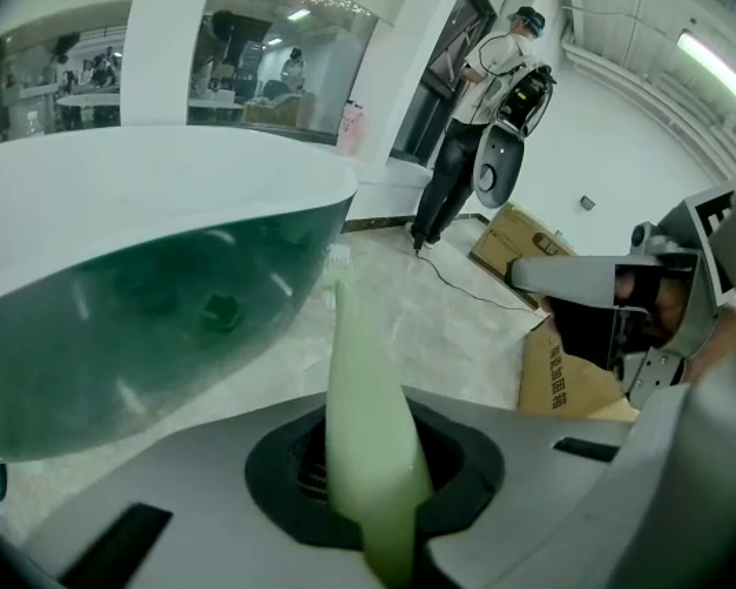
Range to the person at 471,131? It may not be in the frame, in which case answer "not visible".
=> roughly 0.844 meters
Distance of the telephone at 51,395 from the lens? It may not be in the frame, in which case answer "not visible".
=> not visible
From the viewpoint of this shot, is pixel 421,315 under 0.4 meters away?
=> no
